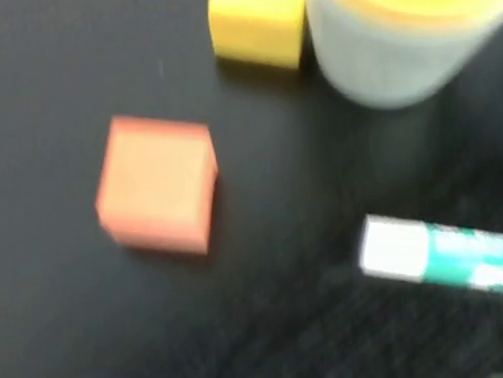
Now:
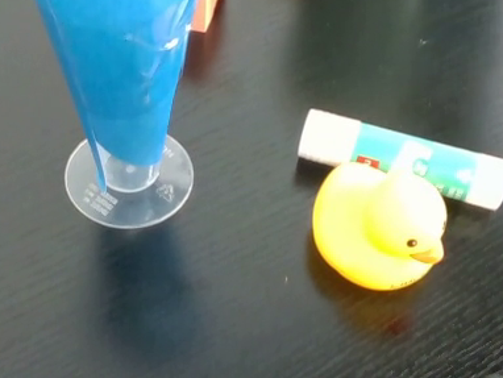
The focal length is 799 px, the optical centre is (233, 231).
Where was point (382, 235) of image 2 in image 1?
out of view
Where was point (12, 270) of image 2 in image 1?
out of view
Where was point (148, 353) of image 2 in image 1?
out of view
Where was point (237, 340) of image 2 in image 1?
out of view
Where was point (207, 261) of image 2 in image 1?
out of view
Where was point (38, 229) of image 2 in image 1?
out of view
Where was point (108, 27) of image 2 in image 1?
out of view
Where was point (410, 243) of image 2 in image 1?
out of view
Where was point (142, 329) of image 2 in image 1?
out of view
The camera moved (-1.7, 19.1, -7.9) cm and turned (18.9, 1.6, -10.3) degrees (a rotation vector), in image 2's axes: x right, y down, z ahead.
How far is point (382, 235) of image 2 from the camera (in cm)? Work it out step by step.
Same point in image 1: out of view, so can't triangulate
Depth ≈ 28.8 cm
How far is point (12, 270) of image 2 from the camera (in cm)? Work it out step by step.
Same point in image 1: out of view, so can't triangulate
Depth ≈ 30.5 cm
